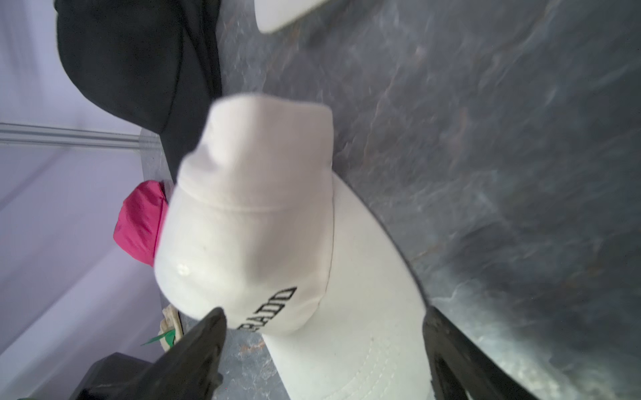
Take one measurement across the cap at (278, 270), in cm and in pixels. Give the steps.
Real size ≈ 12.3 cm
Edges: (188, 315), (377, 222)
Size in the image = √((377 − 188)² + (315 − 222)²) = 211 px
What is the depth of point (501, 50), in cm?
9.5
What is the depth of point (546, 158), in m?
0.088
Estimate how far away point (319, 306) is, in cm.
16.3
